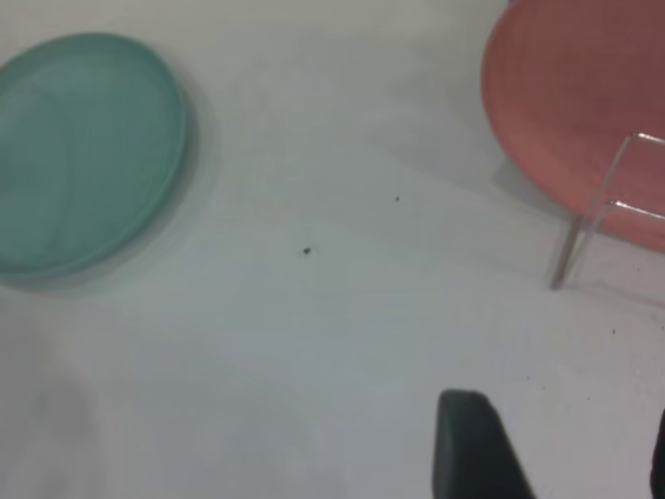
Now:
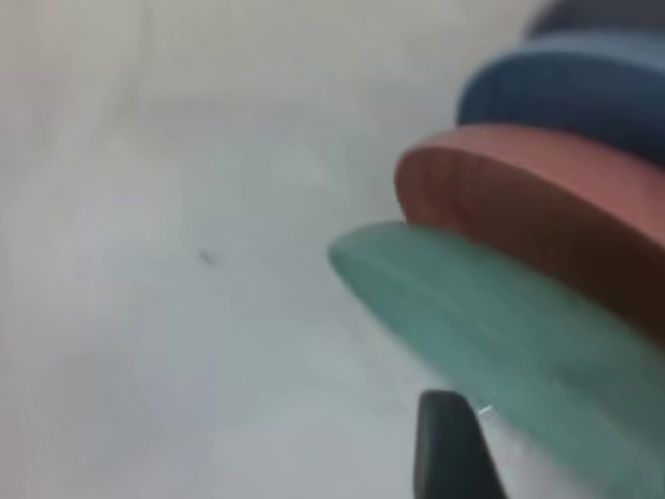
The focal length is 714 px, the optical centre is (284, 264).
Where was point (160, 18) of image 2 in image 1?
[201, 86]
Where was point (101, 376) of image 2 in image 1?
[231, 380]
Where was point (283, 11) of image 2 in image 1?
[304, 54]
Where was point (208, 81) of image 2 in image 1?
[258, 120]
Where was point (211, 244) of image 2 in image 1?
[300, 239]
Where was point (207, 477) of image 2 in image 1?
[362, 434]
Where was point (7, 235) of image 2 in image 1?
[107, 291]
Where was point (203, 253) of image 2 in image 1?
[295, 249]
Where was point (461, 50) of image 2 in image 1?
[462, 41]
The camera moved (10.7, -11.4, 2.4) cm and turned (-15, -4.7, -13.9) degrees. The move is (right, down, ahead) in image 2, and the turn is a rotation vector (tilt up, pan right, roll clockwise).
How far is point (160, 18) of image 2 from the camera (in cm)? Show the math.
In image 1: (201, 86)
Lens distortion: small
Without the rotation = (201, 86) rotated by (15, 4.7, 13.9) degrees = (328, -138)
Disparity in x = 328 - 160 = 168 px
Pixels from centre = 328 - 284 = 44 px
Depth = (focal length * move right - pixels from centre * move ahead) / disparity = (714 * 10.7 - 44 * 2.4) / 168 = (7639.8 - 105.6) / 168 = 7534.2 / 168 = 44.8 cm
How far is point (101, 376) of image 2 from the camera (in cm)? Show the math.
In image 1: (231, 380)
Lens distortion: small
Without the rotation = (231, 380) rotated by (15, 4.7, 13.9) degrees = (286, 185)
Disparity in y = 185 - 376 = -191 px
Pixels from centre = 185 - 264 = -79 px
Depth = (focal length * move down - pixels from centre * move ahead) / disparity = (714 * (-11.4) - (-79) * 2.4) / (-191) = (-8139.6 - (-189.6)) / (-191) = -7950 / (-191) = 41.6 cm
